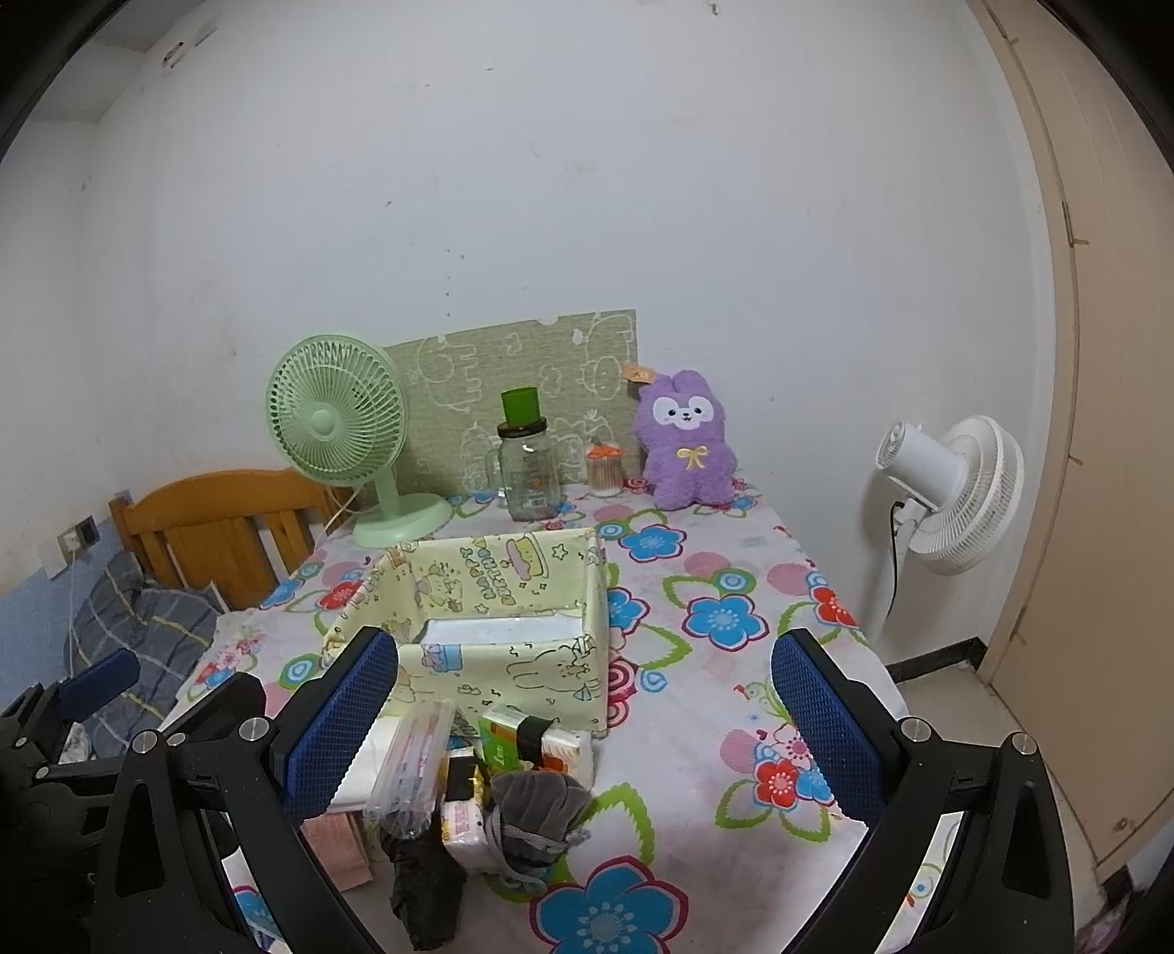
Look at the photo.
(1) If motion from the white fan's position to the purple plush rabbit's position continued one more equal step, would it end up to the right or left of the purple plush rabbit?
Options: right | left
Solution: left
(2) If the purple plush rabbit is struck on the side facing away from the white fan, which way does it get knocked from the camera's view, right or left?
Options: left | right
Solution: right
